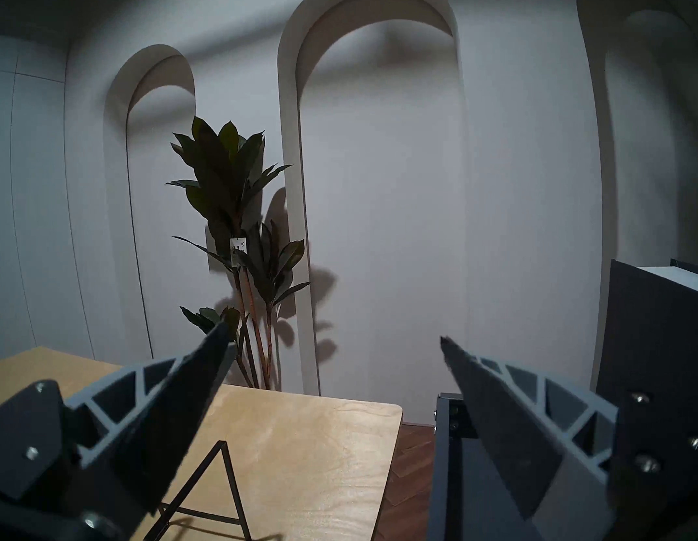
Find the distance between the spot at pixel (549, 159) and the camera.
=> 1.119 m.
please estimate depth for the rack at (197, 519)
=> 0.323 m.
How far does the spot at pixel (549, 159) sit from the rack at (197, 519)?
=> 1.416 m.
